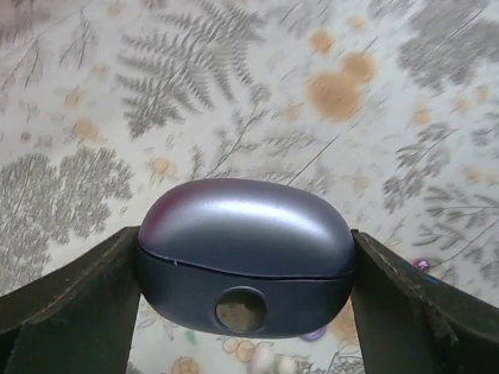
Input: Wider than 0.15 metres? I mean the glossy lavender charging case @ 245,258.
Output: no
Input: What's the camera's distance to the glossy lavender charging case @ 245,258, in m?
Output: 0.122 metres
